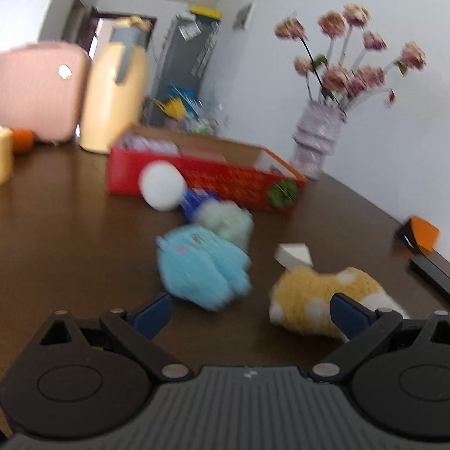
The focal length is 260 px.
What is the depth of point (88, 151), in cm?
46.9
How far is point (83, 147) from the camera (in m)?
0.474
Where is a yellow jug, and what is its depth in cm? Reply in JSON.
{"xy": [115, 97], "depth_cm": 43.2}
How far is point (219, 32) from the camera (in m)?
2.362
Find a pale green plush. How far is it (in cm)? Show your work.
Location: (226, 221)
Edges: (202, 205), (251, 234)
Span in the image = √((251 - 202)² + (234 - 205)²) = 57 px
Real span ≈ 6.6 cm
Distance = focal length · real span / span in the image = 260 · 6.6 / 57 = 30.1 cm
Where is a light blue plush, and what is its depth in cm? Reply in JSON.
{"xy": [204, 266], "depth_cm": 21.6}
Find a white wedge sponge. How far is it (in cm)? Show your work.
Location: (293, 254)
Edges: (274, 256), (310, 255)
Span in the image = √((310 - 274)² + (256 - 255)²) = 36 px
Real span ≈ 4.6 cm
Distance = focal length · real span / span in the image = 260 · 4.6 / 36 = 33.2 cm
